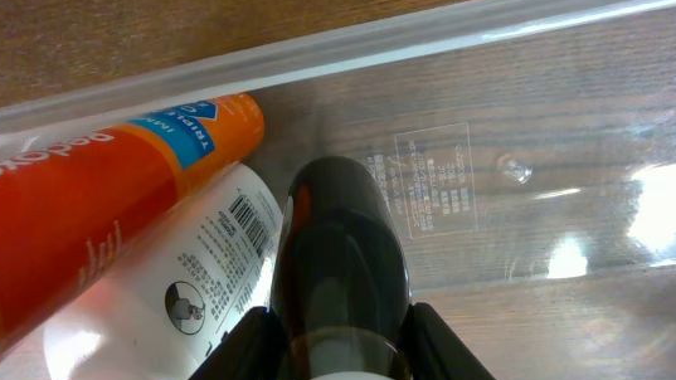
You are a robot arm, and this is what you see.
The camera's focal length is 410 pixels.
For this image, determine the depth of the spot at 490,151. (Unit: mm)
About 166 millimeters.
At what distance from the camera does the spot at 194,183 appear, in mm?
About 109 millimeters.
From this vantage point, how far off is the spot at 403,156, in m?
About 0.170 meters.
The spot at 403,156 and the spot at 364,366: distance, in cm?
About 11.1 centimeters.
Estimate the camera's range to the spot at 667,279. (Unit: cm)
About 18.2 centimeters.
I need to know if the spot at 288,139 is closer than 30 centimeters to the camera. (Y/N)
Y.
